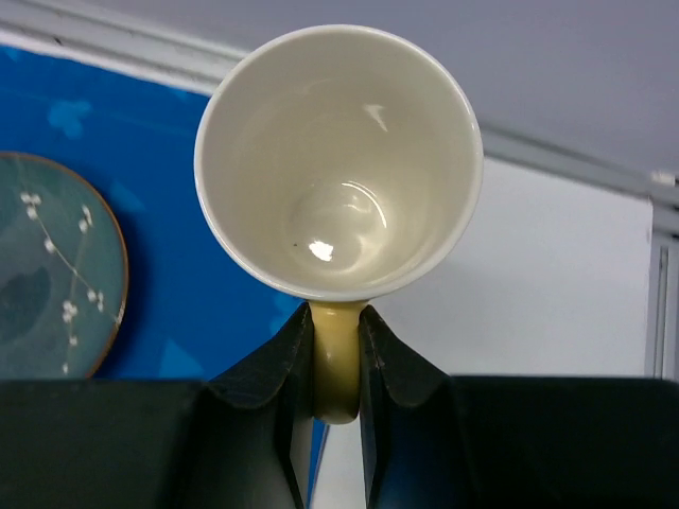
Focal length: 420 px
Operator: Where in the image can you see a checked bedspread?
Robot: I don't see any checked bedspread in this image.
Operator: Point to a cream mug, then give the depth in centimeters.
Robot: (x=340, y=159), 15 centimeters
